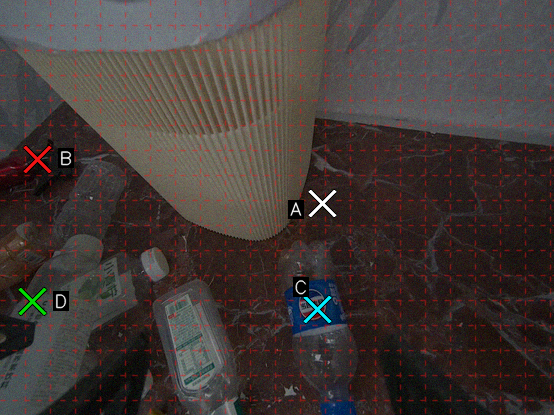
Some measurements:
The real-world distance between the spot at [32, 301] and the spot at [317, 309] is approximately 27.0 cm.
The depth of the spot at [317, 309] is 23.4 cm.
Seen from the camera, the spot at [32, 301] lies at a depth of 21.0 cm.
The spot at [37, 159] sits 42.8 cm from the camera.
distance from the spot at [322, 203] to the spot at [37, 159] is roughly 53.5 cm
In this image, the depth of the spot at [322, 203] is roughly 36.1 cm.
